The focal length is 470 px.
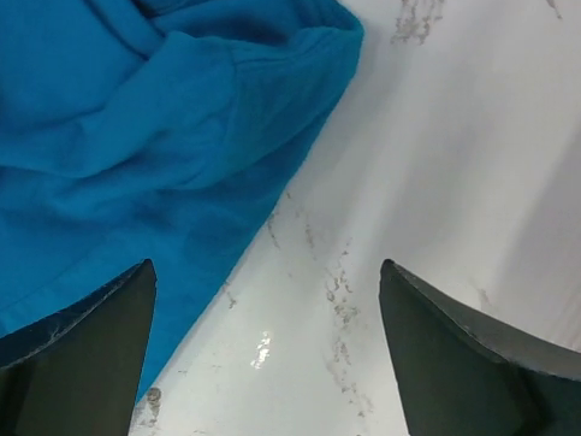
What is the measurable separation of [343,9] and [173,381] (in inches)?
6.67

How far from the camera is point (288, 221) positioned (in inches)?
7.40

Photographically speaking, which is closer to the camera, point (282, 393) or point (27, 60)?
point (27, 60)

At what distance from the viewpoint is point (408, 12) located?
6.49 inches

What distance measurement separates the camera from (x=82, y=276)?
0.588 feet

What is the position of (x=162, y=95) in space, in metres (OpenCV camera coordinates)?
(-0.038, -0.036, 0.137)

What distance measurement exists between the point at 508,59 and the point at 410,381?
118 millimetres

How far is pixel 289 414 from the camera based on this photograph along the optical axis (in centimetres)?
21.3

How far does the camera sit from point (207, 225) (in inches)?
6.75

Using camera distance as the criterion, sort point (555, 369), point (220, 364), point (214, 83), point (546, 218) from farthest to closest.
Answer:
point (220, 364)
point (546, 218)
point (214, 83)
point (555, 369)

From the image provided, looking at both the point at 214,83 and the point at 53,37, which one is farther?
the point at 53,37

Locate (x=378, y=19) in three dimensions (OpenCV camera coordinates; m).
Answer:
(0.031, -0.070, 0.166)

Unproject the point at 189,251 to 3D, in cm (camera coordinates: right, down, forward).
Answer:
(-3.8, 1.2, 17.5)

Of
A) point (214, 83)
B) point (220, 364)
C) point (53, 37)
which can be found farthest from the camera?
point (220, 364)

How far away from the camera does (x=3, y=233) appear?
0.180 metres

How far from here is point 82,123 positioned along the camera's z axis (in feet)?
0.549

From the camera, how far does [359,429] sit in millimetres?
213

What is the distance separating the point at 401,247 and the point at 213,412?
0.114 metres

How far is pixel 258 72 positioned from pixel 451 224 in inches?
3.90

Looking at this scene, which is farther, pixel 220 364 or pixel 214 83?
pixel 220 364

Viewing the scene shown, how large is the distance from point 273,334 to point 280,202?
5.8 cm

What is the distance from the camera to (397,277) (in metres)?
0.130

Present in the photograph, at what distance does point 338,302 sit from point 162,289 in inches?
2.81
